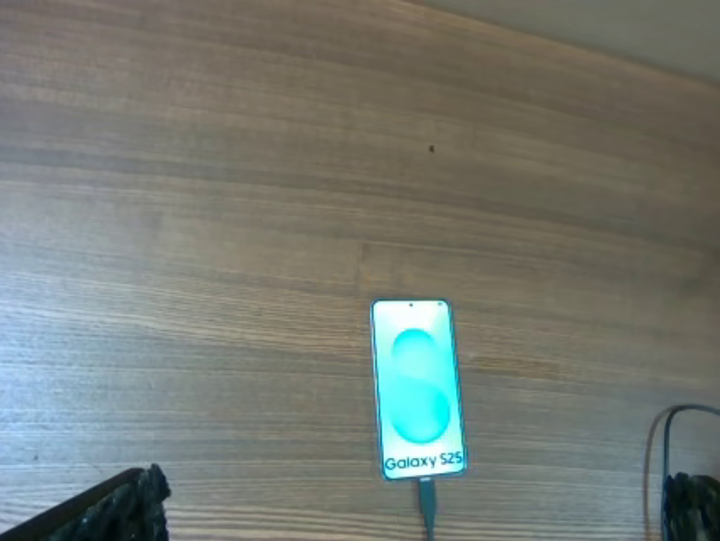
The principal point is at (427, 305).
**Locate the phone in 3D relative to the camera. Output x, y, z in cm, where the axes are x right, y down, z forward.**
(-0.6, 7.3, 45.0)

